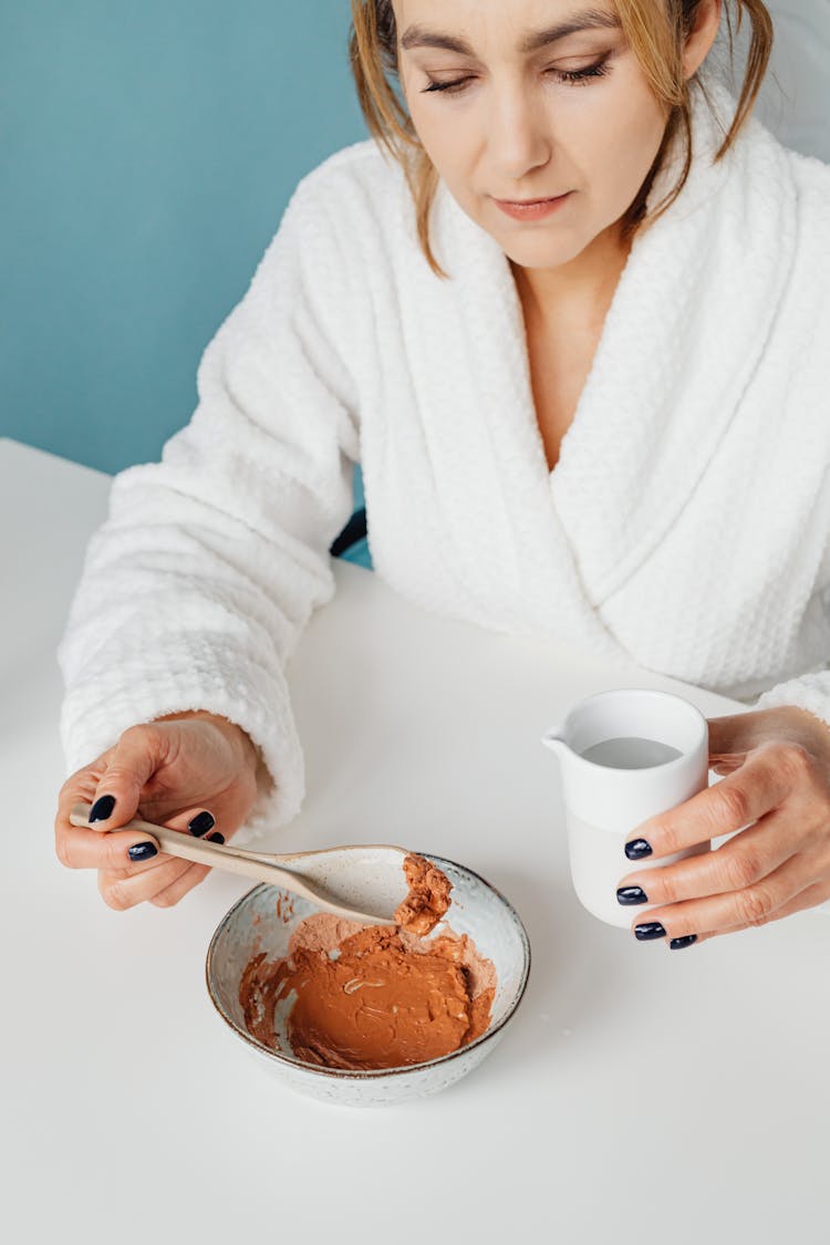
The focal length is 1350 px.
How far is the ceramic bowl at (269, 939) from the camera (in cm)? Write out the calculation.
Endpoints: (205, 977), (529, 977)
Real size ≈ 20.8 cm
Apparent size = 529 - 205 = 324 px
Distance from the camera = focal length * real size / apparent size = 1350 * 20.8 / 324 = 86.7 cm
